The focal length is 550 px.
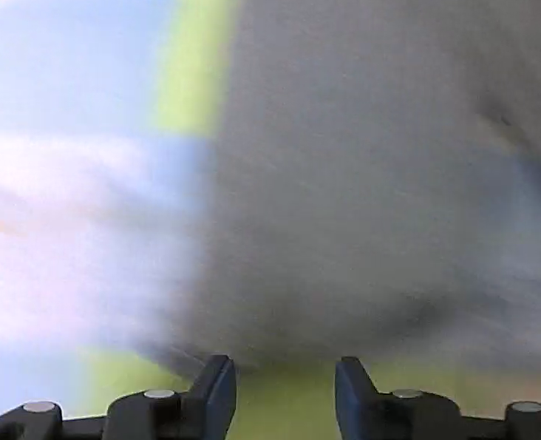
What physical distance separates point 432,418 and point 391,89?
0.773 ft

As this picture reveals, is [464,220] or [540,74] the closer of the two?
[464,220]

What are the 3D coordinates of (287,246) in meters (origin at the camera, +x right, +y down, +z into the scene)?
(0.007, 0.011, 0.236)

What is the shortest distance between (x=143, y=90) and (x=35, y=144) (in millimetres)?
68

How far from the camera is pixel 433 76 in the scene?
30.4cm

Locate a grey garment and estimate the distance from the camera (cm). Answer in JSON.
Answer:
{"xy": [385, 114], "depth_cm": 28.5}

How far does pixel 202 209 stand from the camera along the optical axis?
0.249 meters

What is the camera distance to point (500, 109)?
0.298 meters

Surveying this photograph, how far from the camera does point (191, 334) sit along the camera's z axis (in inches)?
8.27

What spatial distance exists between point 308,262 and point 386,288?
0.114 ft

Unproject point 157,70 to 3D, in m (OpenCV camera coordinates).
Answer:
(-0.066, -0.088, 0.310)

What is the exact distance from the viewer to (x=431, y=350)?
21.1 cm

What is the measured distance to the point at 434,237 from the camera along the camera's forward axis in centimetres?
24.2

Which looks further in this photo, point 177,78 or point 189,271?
point 177,78

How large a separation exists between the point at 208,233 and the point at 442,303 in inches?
4.13

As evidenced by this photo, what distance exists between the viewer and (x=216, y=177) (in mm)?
260

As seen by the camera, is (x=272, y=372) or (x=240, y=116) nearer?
(x=272, y=372)

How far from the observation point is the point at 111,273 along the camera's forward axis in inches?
8.97
